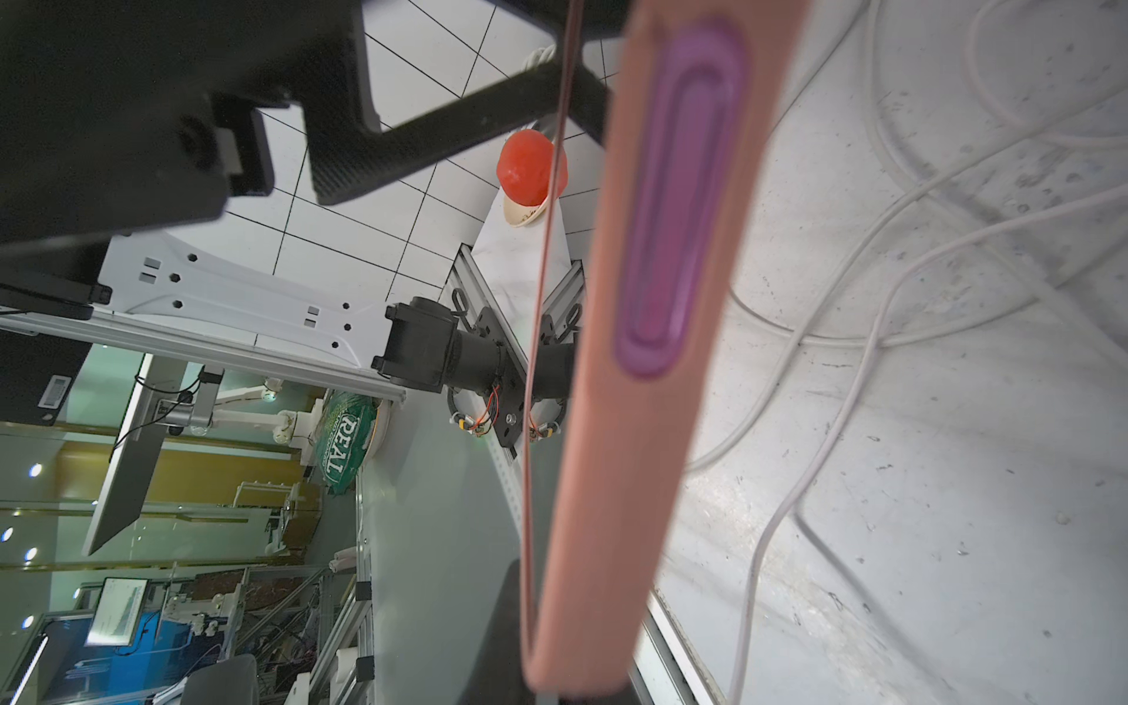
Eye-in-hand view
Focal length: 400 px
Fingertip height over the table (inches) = 6.7
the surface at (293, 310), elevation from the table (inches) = 9.0
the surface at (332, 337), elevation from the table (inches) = 7.7
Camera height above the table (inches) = 9.3
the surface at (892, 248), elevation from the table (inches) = 0.0
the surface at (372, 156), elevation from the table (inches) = 9.0
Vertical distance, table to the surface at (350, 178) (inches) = 9.1
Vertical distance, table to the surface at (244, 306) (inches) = 10.2
